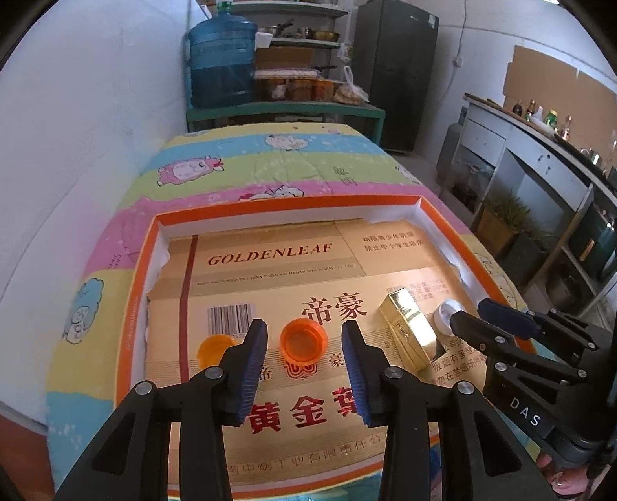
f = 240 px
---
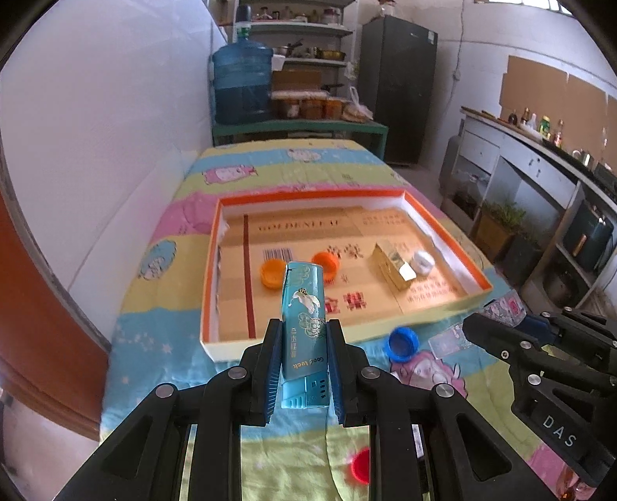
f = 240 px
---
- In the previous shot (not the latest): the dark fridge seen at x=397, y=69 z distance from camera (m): 1.46
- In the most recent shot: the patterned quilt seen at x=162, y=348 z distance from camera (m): 0.18
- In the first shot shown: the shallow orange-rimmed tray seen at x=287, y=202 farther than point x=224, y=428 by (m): 0.13
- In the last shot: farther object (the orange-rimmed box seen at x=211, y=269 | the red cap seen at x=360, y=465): orange-rimmed box
